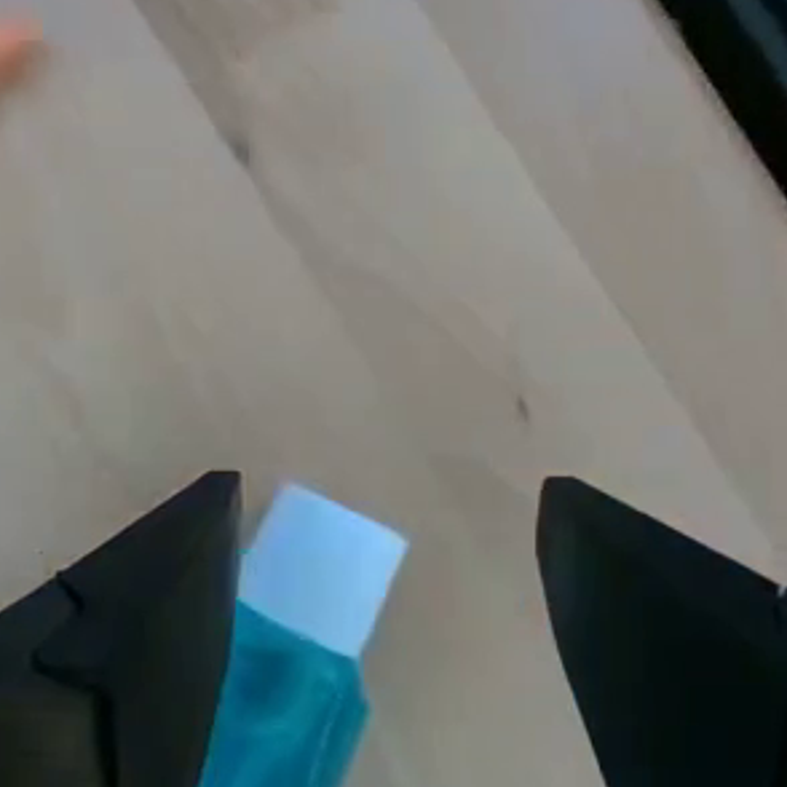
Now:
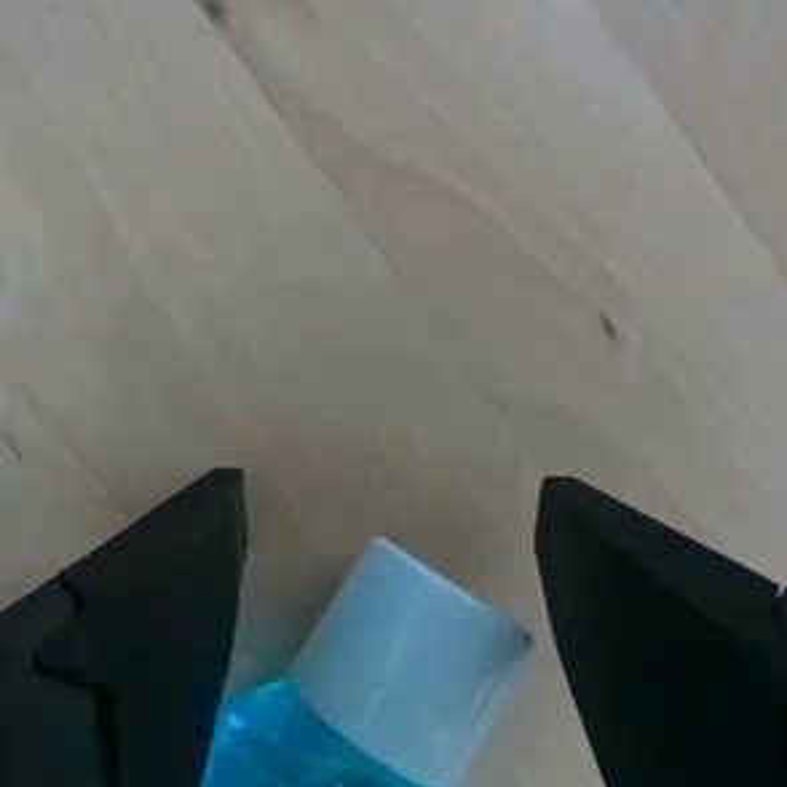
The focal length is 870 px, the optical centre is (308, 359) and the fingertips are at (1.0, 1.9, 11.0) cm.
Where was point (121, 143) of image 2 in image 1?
[165, 245]
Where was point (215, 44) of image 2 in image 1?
[240, 179]
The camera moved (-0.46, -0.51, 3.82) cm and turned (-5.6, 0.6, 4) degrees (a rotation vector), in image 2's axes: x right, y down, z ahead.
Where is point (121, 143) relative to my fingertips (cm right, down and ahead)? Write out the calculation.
Same point in image 1: (165, 245)
Lens distortion: small
Without the rotation = (165, 245) rotated by (5.6, -0.6, -4) degrees = (142, 168)
Shift in y = 168 - 143 = 25 px
Pixels from centre = 168 - 359 = -191 px
Depth = (focal length * move down - pixels from centre * move ahead) / shift = (870 * (-0.51) - (-191) * 3.82) / 25 = (-443.7 - (-729.62)) / 25 = 285.92 / 25 = 11.4 cm
Right of the camera = (x - centre x) * depth / focal length = (121 - 308) * 11.4 / 870 = -2.5 cm
Down from the camera = (y - centre y) * depth / focal length = (143 - 359) * 11.4 / 870 = -2.8 cm
Offset = (right, down, depth) - fingertips = (-2.5, -2.8, 11.4) - (1.0, 1.9, 11.0) = (-3.5, -4.7, 0.4) cm
Between the fingers? no
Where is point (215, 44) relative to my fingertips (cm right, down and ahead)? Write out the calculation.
Same point in image 1: (240, 179)
Lens distortion: small
Without the rotation = (240, 179) rotated by (5.6, -0.6, -4) degrees = (213, 94)
Shift in y = 94 - 44 = 50 px
Pixels from centre = 94 - 359 = -265 px
Depth = (focal length * move down - pixels from centre * move ahead) / shift = (870 * (-0.51) - (-265) * 3.82) / 50 = (-443.7 - (-1012.3)) / 50 = 568.6 / 50 = 11.4 cm
Right of the camera = (x - centre x) * depth / focal length = (215 - 308) * 11.4 / 870 = -1.2 cm
Down from the camera = (y - centre y) * depth / focal length = (44 - 359) * 11.4 / 870 = -4.1 cm
Offset = (right, down, depth) - fingertips = (-1.2, -4.1, 11.4) - (1.0, 1.9, 11.0) = (-2.2, -6.0, 0.4) cm
Between the fingers? no
